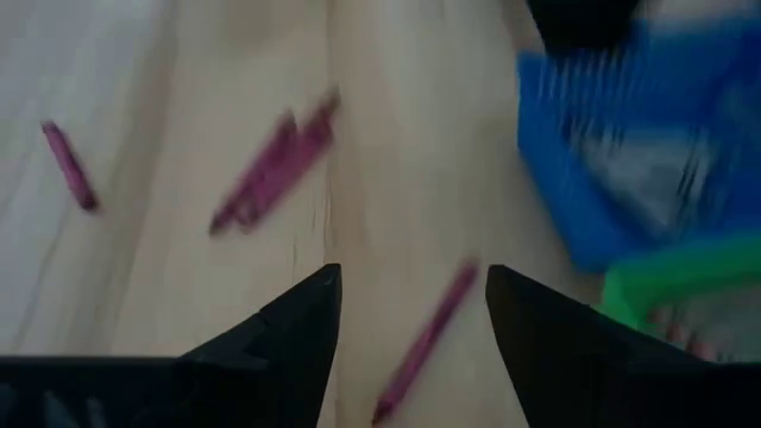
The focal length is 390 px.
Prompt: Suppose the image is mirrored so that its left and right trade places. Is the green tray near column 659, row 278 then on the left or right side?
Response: Left.

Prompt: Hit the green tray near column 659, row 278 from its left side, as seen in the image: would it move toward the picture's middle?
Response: No.

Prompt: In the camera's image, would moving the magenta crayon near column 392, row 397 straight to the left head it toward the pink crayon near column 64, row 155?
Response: Yes.

